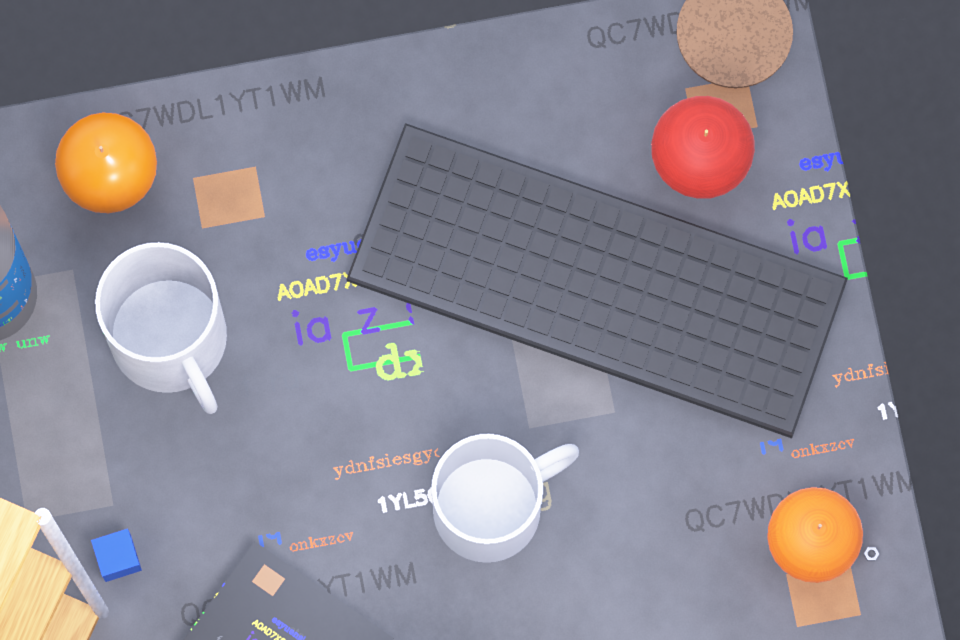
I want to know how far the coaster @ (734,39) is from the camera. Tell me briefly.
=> About 3.06 m.
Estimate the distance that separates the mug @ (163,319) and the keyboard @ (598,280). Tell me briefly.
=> Around 0.33 m, point to point.
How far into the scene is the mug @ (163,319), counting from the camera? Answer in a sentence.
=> The mug @ (163,319) sits about 3.01 m away.
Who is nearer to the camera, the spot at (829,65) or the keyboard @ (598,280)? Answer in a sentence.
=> Pretty sure it's the keyboard @ (598,280).
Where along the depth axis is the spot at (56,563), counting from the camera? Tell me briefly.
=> Approximately 2.75 m.
